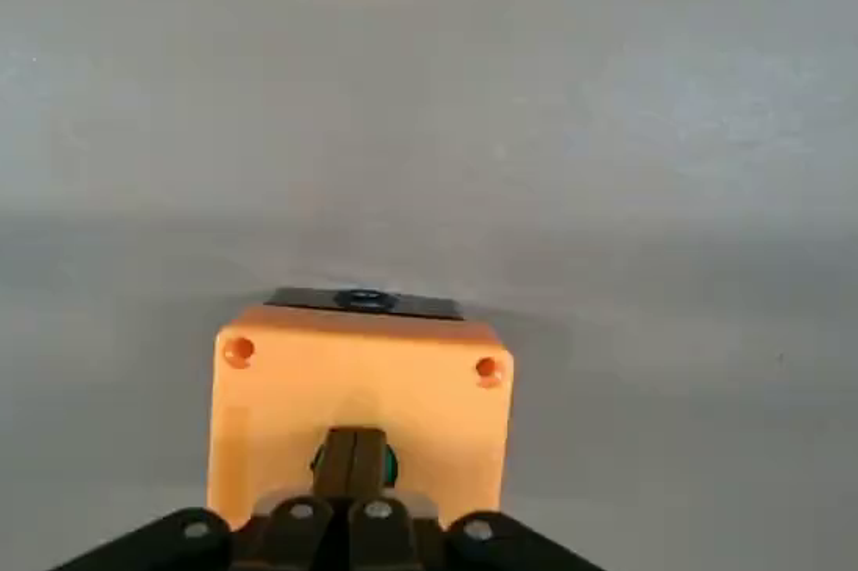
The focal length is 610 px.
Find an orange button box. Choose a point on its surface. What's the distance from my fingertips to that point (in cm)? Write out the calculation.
Where the fingertips would meet: at (358, 462), depth ≈ 15.6 cm
Orange button box: at (357, 388), depth ≈ 16.1 cm
Forward = object depth − fingertip depth = 16.1 − 15.6 = 0.5 cm
Right of the fingertips ≈ -0.1 cm
Down from the fingertips ≈ -1.8 cm
Straight-line distance = √(forward² + right² + down²) = √(0.5² + (-0.1)² + (-1.8)²) = 1.9 cm
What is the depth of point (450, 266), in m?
0.227
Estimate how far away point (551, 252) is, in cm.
22.6
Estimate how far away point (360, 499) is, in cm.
11.9
